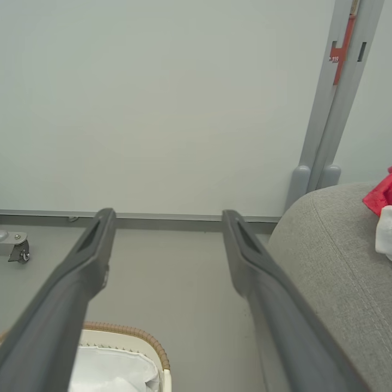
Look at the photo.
lens-to-seat @ (355, 304) distance = 270 mm
depth order the spot at pixel (387, 210) vs the spot at pixel (238, 248) - farther = the spot at pixel (387, 210)
estimated depth of the spot at pixel (375, 153) = 682 mm
